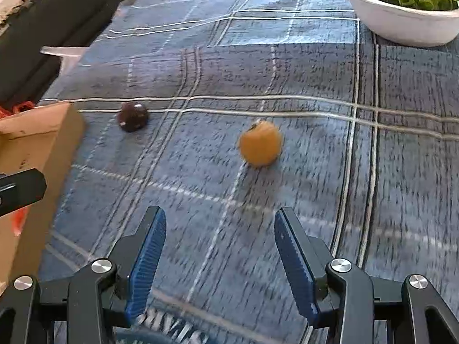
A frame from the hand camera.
The physical width of the yellow-orange fruit comes out to 29 mm.
Between the dark plum and the yellow-orange fruit, the object deeper in the scene is the dark plum.
The dark plum at (132, 116) and the yellow-orange fruit at (259, 143) sit about 123 mm from each other.
